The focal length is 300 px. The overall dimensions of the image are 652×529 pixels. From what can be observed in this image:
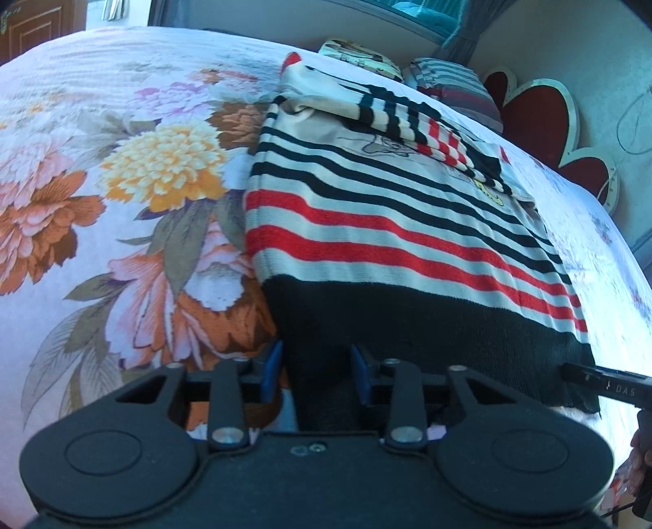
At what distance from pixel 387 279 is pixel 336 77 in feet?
1.424

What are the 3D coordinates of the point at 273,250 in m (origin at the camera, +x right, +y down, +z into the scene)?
(-0.027, -0.017, 0.186)

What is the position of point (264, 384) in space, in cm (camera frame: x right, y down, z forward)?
(-1.9, 3.7, 10.0)

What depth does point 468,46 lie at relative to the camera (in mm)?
1471

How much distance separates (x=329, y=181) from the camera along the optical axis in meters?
0.255

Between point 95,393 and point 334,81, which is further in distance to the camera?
point 334,81

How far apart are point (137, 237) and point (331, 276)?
0.416 feet

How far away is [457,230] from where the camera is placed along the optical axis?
0.926 feet

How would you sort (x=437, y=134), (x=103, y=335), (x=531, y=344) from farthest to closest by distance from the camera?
(x=437, y=134)
(x=531, y=344)
(x=103, y=335)

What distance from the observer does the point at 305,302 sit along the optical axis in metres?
0.175

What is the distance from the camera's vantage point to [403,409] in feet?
0.238

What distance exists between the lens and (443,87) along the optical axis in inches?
50.94

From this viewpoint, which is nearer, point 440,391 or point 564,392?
point 440,391

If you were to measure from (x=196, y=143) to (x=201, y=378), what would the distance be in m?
0.222

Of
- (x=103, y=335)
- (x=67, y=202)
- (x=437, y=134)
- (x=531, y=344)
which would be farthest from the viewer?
(x=437, y=134)

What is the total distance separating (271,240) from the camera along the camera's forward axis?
0.189m

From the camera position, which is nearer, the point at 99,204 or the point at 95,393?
the point at 95,393

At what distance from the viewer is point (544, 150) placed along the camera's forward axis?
4.039 feet

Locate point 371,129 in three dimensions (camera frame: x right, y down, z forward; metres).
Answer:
(0.067, -0.188, 0.354)

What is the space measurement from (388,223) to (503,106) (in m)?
2.042

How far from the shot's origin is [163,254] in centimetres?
16.7

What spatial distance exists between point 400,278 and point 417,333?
4.4 cm

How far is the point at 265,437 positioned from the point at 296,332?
10.2 cm
